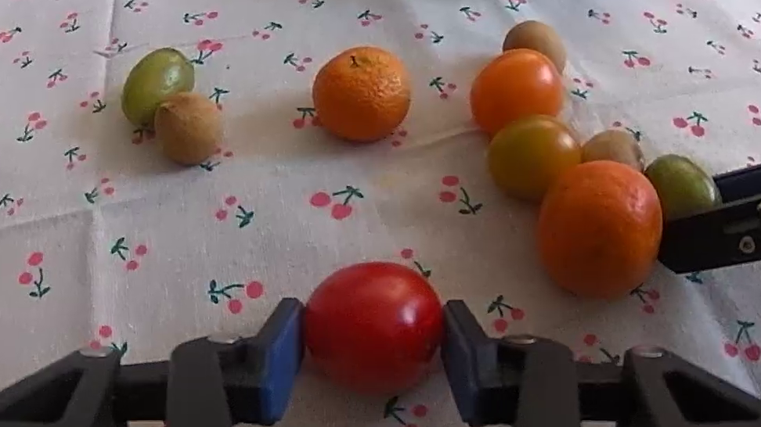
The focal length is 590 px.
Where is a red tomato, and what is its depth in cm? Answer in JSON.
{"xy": [374, 323], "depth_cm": 13.4}
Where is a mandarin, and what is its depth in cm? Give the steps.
Location: (362, 94)
Endpoints: (311, 94), (411, 94)
Span in the image = 411 − 311 = 100 px
Real span ≈ 3.6 cm
Depth = focal length × real span / span in the image = 590 × 3.6 / 100 = 21.2 cm
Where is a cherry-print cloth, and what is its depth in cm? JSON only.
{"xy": [69, 276], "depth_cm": 18.1}
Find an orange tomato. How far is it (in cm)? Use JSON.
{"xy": [517, 92], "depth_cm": 20.3}
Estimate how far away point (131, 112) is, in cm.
21.4
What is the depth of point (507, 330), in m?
0.17
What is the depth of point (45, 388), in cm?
8.1
